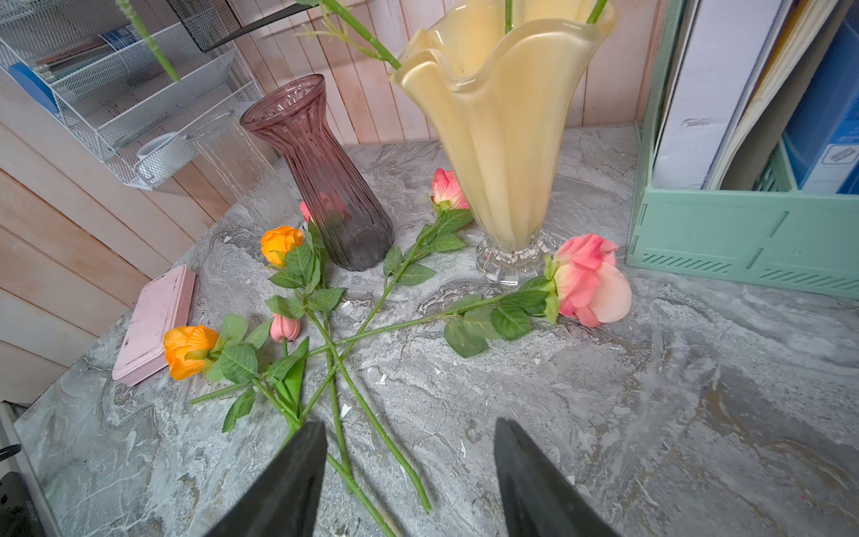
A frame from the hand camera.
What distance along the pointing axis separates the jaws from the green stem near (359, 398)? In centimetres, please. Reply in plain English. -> Projected onto the approach axis, the distance from the fingertips to the green stem near (359, 398) comes to 15.1 centimetres.
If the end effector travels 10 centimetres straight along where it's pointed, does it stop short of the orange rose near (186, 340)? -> Yes.
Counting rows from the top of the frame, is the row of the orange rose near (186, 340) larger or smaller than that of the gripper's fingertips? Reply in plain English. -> The row number is smaller for the orange rose near (186, 340).
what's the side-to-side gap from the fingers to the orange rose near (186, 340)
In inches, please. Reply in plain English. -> The side-to-side move that centers the gripper on the orange rose near (186, 340) is 11.4 inches to the left.
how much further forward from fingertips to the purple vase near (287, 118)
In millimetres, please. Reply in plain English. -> Projected onto the approach axis, the distance from the fingertips to the purple vase near (287, 118) comes to 257 millimetres.
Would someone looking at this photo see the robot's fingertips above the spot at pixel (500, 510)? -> Yes.
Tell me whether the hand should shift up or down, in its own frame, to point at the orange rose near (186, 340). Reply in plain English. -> In gripper coordinates, the vertical direction toward the orange rose near (186, 340) is down.
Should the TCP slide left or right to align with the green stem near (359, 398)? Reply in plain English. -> To grasp the green stem near (359, 398), the jaws have to slide left.
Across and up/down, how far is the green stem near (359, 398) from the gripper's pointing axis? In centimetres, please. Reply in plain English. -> To line the gripper up with the green stem near (359, 398) in its own frame, it should move 5.5 centimetres to the left and 15.8 centimetres down.
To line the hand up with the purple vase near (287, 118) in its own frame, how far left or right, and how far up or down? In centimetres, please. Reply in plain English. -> The in-plane displacement from the gripper axis to the purple vase near (287, 118) amounts to 12.4 centimetres to the left and 7.6 centimetres up.
